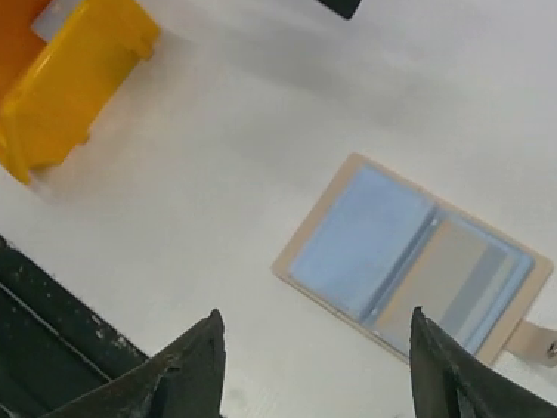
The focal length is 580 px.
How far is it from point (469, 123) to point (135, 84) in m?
0.281

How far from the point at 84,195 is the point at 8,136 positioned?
0.232 feet

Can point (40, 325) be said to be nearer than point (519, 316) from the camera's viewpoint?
No

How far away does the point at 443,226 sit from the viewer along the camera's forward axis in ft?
1.241

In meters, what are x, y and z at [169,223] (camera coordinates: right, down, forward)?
(-0.083, 0.012, 0.457)

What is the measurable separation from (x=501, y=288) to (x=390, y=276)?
0.072 meters

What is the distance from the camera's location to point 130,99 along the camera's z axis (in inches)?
20.07

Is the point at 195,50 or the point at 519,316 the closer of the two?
the point at 519,316

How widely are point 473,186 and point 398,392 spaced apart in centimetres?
14.5

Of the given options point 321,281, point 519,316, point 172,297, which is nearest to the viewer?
point 519,316

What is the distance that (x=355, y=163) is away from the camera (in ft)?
1.372

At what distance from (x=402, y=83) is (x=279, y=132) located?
9.8 centimetres

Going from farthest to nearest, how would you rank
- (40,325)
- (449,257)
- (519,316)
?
(40,325) > (449,257) > (519,316)

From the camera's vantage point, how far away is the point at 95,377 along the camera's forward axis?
43.8cm

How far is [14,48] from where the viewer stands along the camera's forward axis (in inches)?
21.13

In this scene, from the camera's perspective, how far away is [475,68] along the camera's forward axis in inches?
16.14

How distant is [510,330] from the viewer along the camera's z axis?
343 millimetres

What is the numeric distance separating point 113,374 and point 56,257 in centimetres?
11.1

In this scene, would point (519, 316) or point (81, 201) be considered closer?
point (519, 316)

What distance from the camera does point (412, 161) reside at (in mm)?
404

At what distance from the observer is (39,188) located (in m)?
0.513

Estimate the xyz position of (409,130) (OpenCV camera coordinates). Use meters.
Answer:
(0.094, -0.056, 0.412)

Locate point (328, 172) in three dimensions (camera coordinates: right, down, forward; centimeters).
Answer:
(3.7, -2.6, 42.4)
